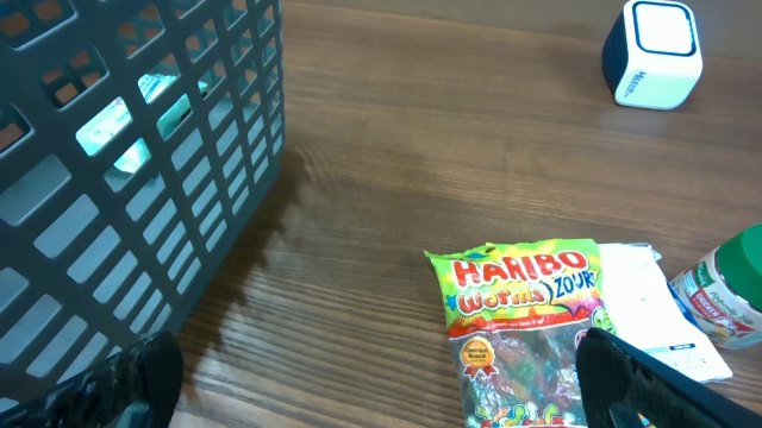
Which way, right or left, should a helper shove the green-lidded jar, as seen by the camera, so the gap between it and the gripper grows?
right
To move the grey basket @ (117, 238) toward the middle of the image, do I slide it right or left?
right
Seen from the wrist camera, if a straight sideways move brings the gripper against the green-lidded jar, which side of the green-lidded jar, right or left, gets touched?
left
